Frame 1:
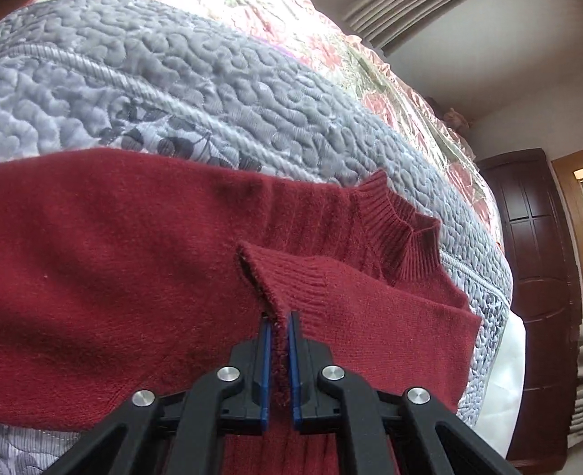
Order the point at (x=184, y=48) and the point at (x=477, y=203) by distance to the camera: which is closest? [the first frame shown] point at (x=184, y=48)
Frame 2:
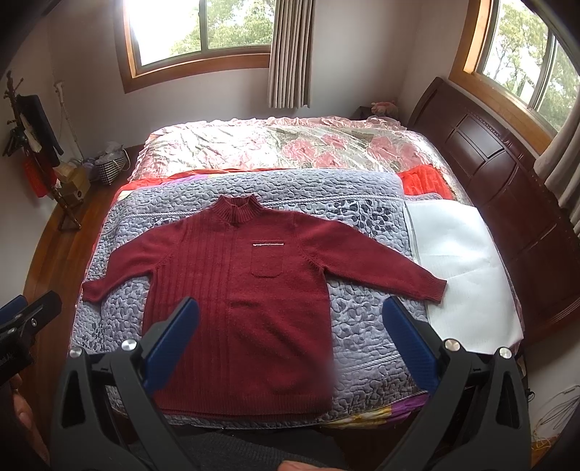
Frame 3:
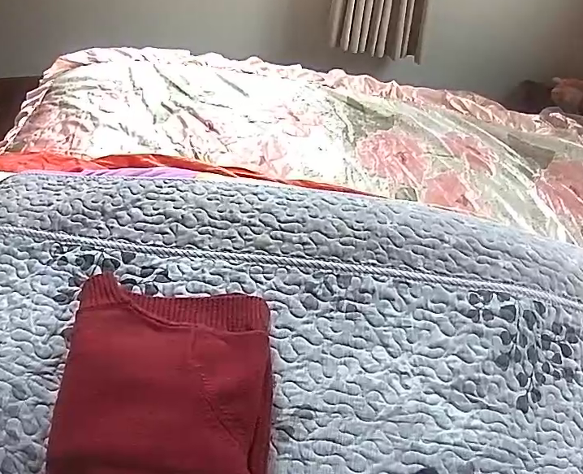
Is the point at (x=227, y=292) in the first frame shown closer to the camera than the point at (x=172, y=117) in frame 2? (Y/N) Y
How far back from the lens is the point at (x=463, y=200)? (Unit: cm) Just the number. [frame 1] 41.8
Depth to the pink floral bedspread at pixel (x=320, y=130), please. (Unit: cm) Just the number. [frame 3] 136.4
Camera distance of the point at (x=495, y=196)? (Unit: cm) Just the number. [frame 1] 134.1
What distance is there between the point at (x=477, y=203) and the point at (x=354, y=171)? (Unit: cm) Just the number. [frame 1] 112.8
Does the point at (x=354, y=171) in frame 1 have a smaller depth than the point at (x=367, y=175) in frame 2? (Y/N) Y
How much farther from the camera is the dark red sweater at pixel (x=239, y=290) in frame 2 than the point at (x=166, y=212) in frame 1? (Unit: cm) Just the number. 34.5
